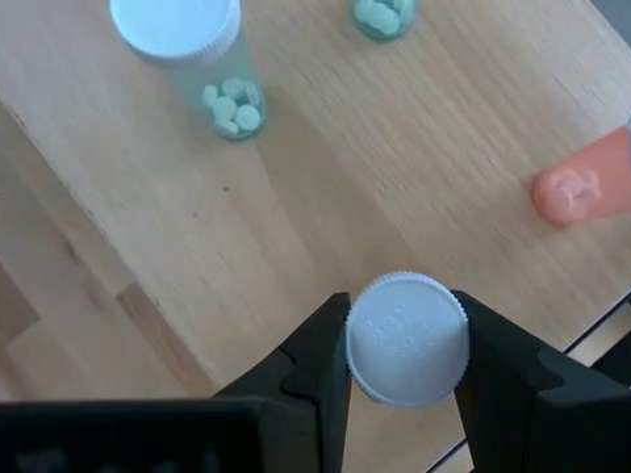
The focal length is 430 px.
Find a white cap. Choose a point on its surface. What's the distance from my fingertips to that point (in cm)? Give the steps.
Where the fingertips would meet: pixel (402, 308), depth ≈ 10.9 cm
White cap: pixel (406, 338), depth ≈ 8.6 cm
Forward = object depth − fingertip depth = 8.6 − 10.9 = -2.3 cm
Right of the fingertips ≈ -0.1 cm
Down from the fingertips ≈ 0.2 cm
Distance = √(forward² + right² + down²) = √((-2.3)² + (-0.1)² + 0.2²) = 2.3 cm
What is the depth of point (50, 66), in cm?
14.9
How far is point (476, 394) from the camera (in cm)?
7.9
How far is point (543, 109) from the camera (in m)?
0.16
